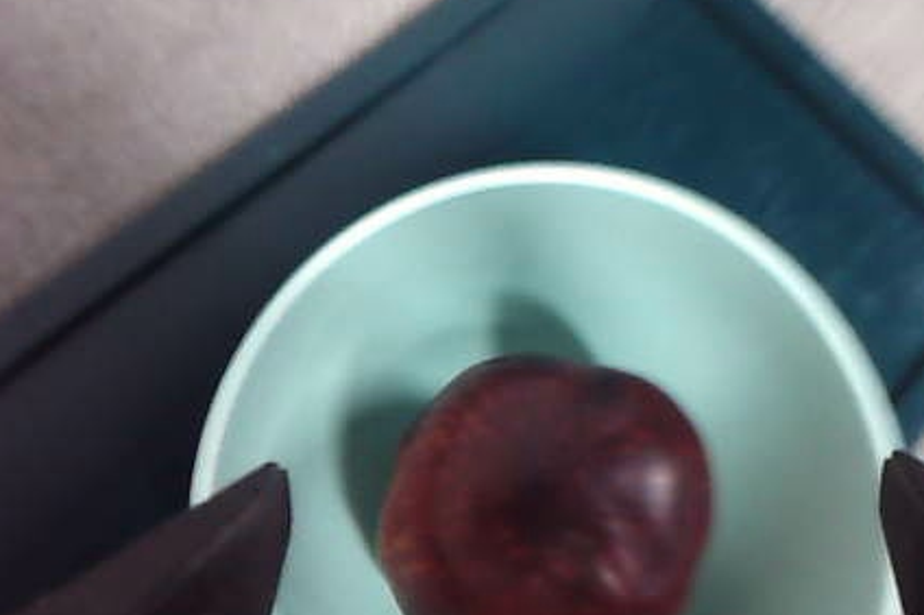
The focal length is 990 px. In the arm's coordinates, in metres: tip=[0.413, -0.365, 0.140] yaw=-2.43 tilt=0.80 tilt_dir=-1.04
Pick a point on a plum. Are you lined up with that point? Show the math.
Plum: pixel (548, 520)
Where the gripper would land, going straight down: (539, 547)
Gap right in the picture ≈ 0.002 m
Gap up in the picture ≈ 0.005 m
Picture right, in the arm's axes = (cos(yaw), sin(yaw)) = (cos(-2.43), sin(-2.43)) = (-0.757, -0.653)
Picture up, in the arm's axes = (-sin(yaw), cos(yaw)) = (0.653, -0.757)
Move = gap right × picture right + gap up × picture up = 0.002 × (-0.757, -0.653) + 0.005 × (0.653, -0.757) = (0.002, -0.005) m
Target = tip + move = (0.413, -0.365) + (0.002, -0.005) = (0.415, -0.370) m
Length of the move = √(0.002² + (-0.005)²) = 0.005 m
Lined up (within 0.02 m)? 0.005 < 0.02, so yes
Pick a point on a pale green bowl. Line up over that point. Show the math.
Pale green bowl: pixel (774, 356)
Where the gripper would land, going straight down: (539, 547)
Gap right in the picture ≈ 0.050 m
Gap up in the picture ≈ 0.041 m
Picture right, in the arm's axes = (cos(yaw), sin(yaw)) = (cos(-2.43), sin(-2.43)) = (-0.757, -0.653)
Picture up, in the arm's axes = (-sin(yaw), cos(yaw)) = (0.653, -0.757)
Move = gap right × picture right + gap up × picture up = 0.050 × (-0.757, -0.653) + 0.041 × (0.653, -0.757) = (-0.011, -0.064) m
Target = tip + move = (0.413, -0.365) + (-0.011, -0.064) = (0.402, -0.429) m
Length of the move = √((-0.011)² + (-0.064)²) = 0.065 m
Lined up before moving (within 0.02 m)? 0.065 ≥ 0.02, so no
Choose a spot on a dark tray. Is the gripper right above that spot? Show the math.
Dark tray: pixel (748, 125)
Where the gripper would land, going straight down: (539, 547)
Gap right in the picture ≈ 0.063 m
Gap up in the picture ≈ 0.120 m
Picture right, in the arm's axes = (cos(yaw), sin(yaw)) = (cos(-2.43), sin(-2.43)) = (-0.757, -0.653)
Picture up, in the arm's axes = (-sin(yaw), cos(yaw)) = (0.653, -0.757)
Move = gap right × picture right + gap up × picture up = 0.063 × (-0.757, -0.653) + 0.120 × (0.653, -0.757) = (0.031, -0.132) m
Target = tip + move = (0.413, -0.365) + (0.031, -0.132) = (0.444, -0.497) m
Length of the move = √(0.031² + (-0.132)²) = 0.136 m
Lined up (within 0.02 m)? 0.136 ≥ 0.02, so no
